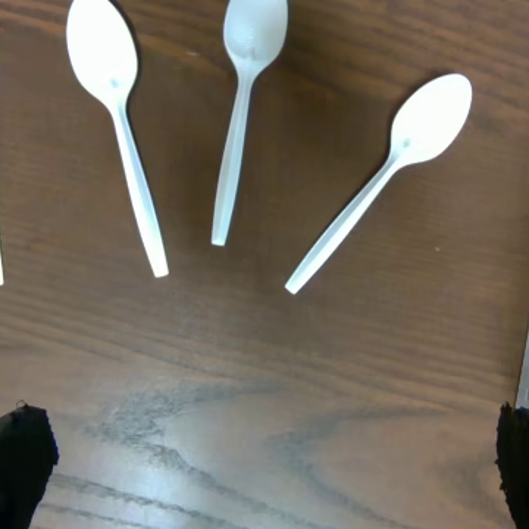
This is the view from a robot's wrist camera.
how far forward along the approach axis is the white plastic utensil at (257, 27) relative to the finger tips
9.9 in ahead.
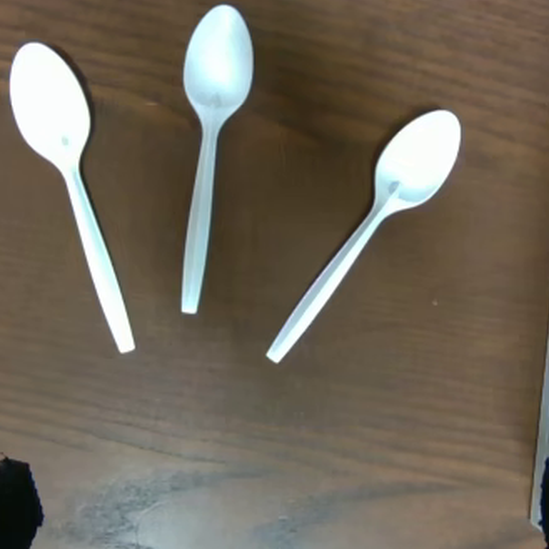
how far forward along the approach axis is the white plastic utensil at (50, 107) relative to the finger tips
9.2 in ahead.
